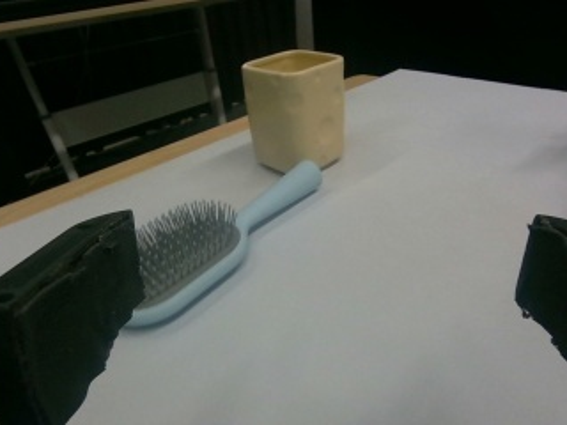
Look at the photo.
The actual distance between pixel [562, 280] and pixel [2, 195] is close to 1.809 metres.
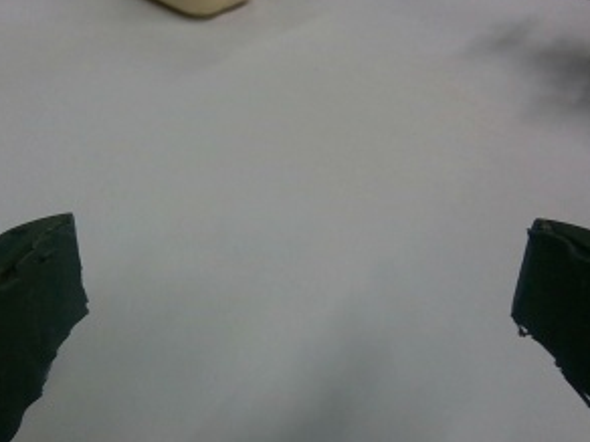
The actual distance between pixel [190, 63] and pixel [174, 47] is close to 0.023 metres.
